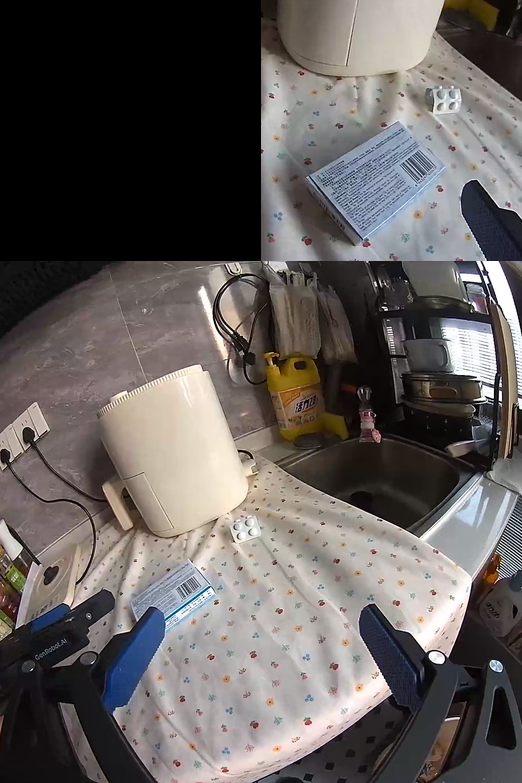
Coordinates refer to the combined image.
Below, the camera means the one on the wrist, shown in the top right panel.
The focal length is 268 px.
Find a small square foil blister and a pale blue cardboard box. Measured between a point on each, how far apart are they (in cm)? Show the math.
Small square foil blister: at (444, 99), depth: about 30.7 cm
Pale blue cardboard box: at (376, 179), depth: about 20.4 cm
Gap across the image: about 11.3 cm
Depth gap = 30.7 - 20.4 = 10.3 cm
Total distance = sqrt(gap across the image^2 + depth gap^2) = sqrt(11.3^2 + 10.3^2) = 15.3 cm
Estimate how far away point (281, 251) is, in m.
0.165
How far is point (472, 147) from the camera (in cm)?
27.8
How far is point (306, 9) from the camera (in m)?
0.270
